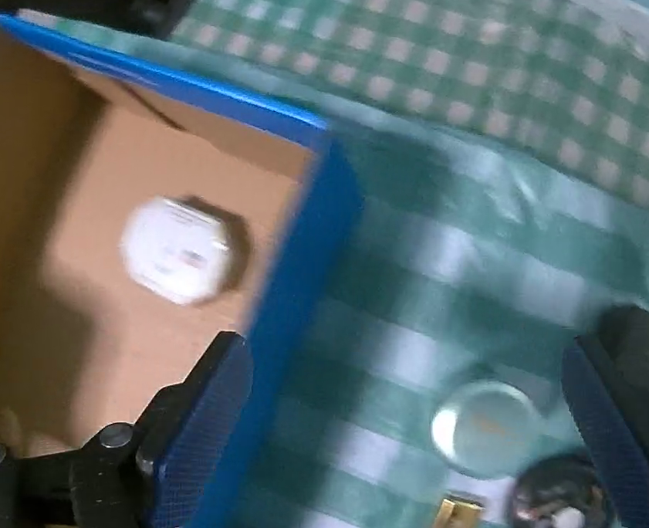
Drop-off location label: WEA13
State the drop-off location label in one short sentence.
The drop-off location label is WEA13.
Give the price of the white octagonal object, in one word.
Unknown
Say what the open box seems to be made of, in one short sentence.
The open box seems to be made of cardboard.
From this vantage point, how far off is the spot at pixel (227, 414)? Use cm. Round it. Digits only.
10
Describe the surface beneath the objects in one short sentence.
The objects are on a surface covered with green and white checked cloths.
